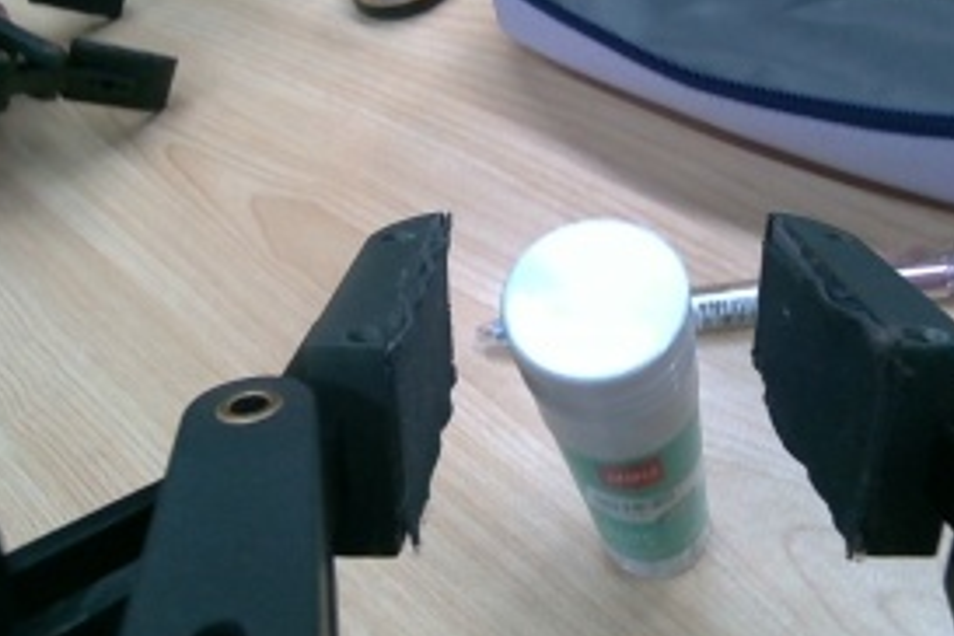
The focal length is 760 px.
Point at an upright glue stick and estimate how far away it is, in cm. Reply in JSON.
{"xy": [609, 386], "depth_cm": 8.6}
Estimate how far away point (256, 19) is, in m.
0.358
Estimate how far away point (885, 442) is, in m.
0.071
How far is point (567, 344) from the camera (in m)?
0.086
